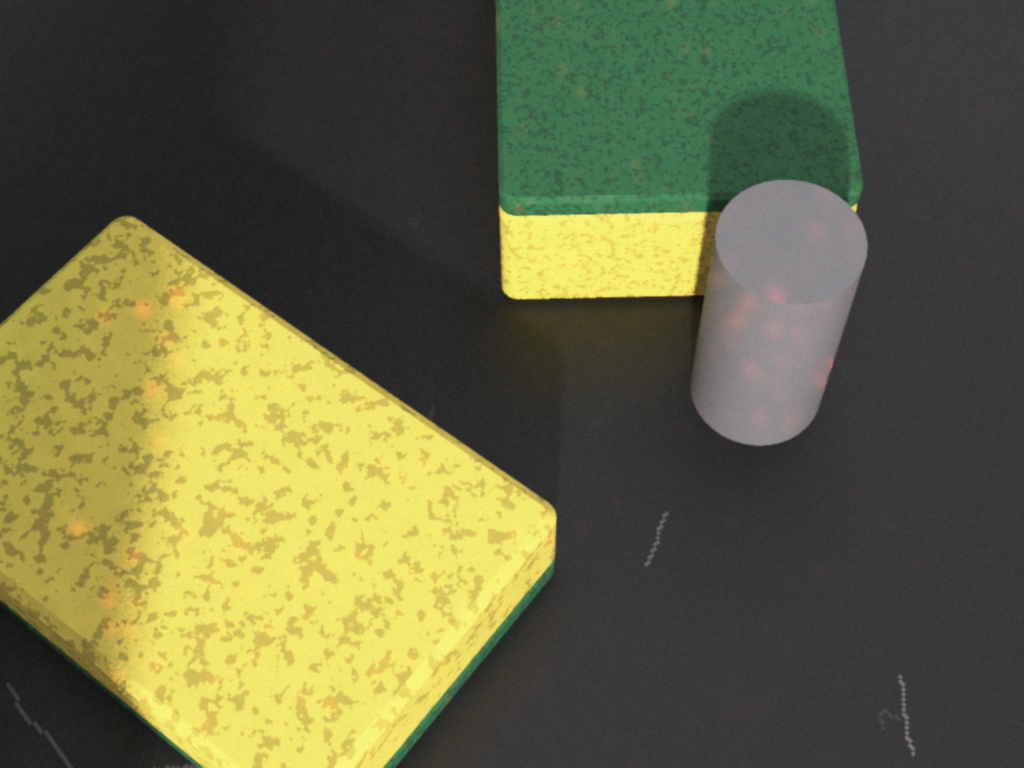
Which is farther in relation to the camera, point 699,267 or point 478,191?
point 478,191

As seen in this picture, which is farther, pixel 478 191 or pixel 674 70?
pixel 478 191

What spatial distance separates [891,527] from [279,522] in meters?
0.121

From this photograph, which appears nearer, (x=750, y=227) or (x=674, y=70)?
(x=750, y=227)

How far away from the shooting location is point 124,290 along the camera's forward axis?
318mm

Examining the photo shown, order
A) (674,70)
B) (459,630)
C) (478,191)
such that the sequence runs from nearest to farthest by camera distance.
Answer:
(459,630) → (674,70) → (478,191)

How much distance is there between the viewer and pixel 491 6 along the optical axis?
1.272ft

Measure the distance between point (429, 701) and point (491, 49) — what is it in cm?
16.5

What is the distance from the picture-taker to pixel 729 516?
1.050 feet

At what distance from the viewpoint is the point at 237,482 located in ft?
0.972

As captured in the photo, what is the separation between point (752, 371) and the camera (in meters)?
0.304

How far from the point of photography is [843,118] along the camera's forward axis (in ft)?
1.058

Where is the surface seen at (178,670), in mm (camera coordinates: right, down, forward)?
(-58, 50, 278)

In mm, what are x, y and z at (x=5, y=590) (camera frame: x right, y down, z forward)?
(-91, 37, 288)

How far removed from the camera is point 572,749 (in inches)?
11.69

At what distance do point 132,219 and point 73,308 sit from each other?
0.93 inches

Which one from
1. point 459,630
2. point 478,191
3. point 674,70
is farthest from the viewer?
point 478,191

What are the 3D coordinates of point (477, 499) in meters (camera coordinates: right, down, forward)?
(-0.006, 0.021, 0.294)

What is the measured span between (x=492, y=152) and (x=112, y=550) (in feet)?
0.431

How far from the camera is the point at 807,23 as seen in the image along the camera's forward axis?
0.335 meters

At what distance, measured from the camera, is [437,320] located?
0.344m

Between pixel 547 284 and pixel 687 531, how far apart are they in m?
0.061

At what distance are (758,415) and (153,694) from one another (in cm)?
12.7
